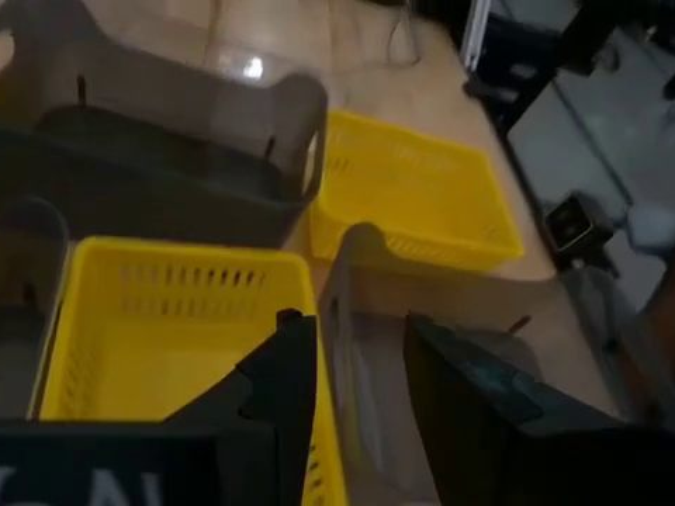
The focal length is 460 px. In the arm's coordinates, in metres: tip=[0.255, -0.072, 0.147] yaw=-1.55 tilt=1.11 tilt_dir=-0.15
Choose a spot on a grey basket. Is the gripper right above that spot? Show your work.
Grey basket: at (138, 134)
Spot straight below the gripper: (240, 500)
Gap right in the image: about -0.113 m
Gap up in the image: about 0.248 m
Image right, in the arm's axes = (cos(yaw), sin(yaw)) = (cos(-1.55), sin(-1.55)) = (0.021, -1.000)
Image up, in the arm's axes = (-sin(yaw), cos(yaw)) = (1.000, 0.021)
Move = gap right * image right + gap up * image up = -0.113 * (0.021, -1.000) + 0.248 * (1.000, 0.021) = (0.246, 0.118) m
Target = tip + move = (0.255, -0.072) + (0.246, 0.118) = (0.501, 0.046) m
Length of the move = sqrt(0.246^2 + 0.118^2) = 0.273 m
Lined up (within 0.02 m)? 0.273 >= 0.02, so no
